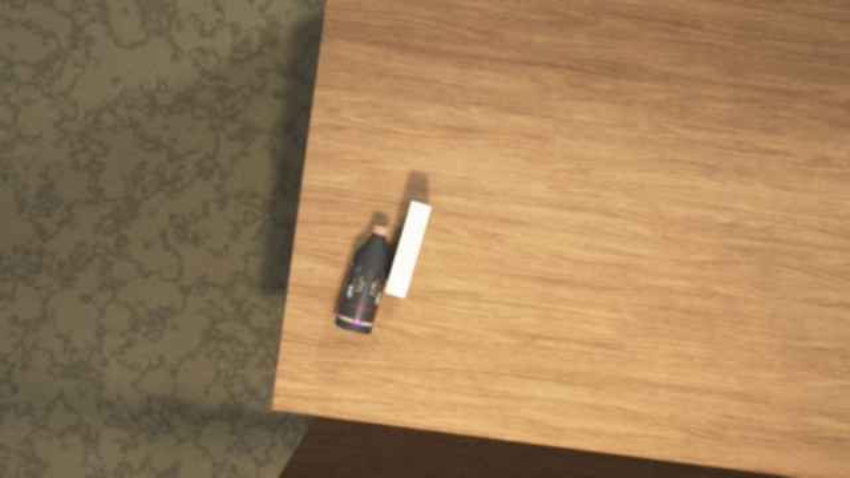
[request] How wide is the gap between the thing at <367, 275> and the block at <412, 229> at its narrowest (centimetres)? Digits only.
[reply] 0.7
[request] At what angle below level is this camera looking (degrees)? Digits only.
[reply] 89
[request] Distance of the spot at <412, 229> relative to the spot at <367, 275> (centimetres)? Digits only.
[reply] 11.0
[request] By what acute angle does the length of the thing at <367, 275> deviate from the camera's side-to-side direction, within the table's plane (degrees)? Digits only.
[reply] 74
